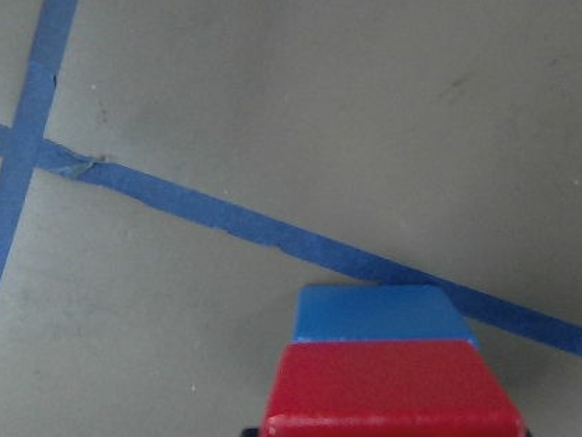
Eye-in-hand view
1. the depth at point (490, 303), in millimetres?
217 mm
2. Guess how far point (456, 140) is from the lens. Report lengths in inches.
8.2 in
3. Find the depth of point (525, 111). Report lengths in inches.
8.1 in
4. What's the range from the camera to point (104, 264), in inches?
8.6 in
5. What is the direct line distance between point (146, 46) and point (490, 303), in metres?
0.140 m
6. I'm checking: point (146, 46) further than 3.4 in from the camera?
yep
